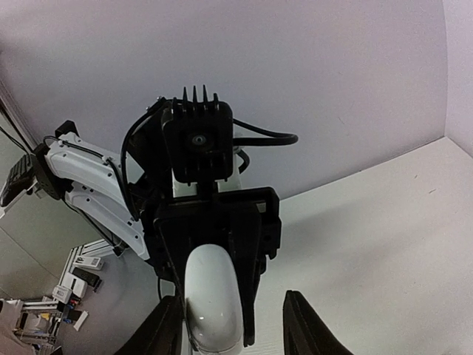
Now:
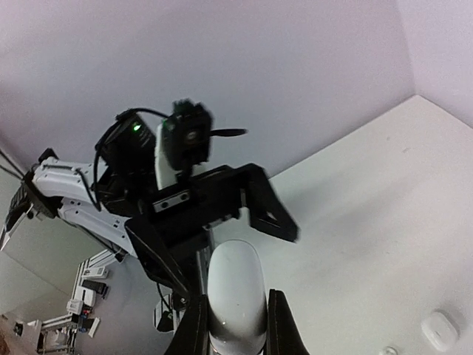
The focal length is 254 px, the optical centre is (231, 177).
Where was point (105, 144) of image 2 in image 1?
moved
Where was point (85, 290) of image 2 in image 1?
[75, 279]
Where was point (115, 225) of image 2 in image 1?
[129, 223]
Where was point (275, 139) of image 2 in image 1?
[304, 158]
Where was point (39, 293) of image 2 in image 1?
[23, 268]
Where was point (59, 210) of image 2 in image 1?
[67, 193]
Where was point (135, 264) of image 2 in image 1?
[135, 262]
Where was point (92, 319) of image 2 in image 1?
[79, 312]
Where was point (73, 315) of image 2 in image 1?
[59, 303]
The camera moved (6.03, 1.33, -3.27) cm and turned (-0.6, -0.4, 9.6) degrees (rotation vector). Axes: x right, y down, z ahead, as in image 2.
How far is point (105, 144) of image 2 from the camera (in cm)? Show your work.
Match in image 1: it moved, so can't triangulate
Depth ≈ 25.3 cm
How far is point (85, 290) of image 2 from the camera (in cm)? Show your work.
Match in image 1: (75, 279)
Lens distortion: too large to triangulate
Depth ≈ 69.1 cm
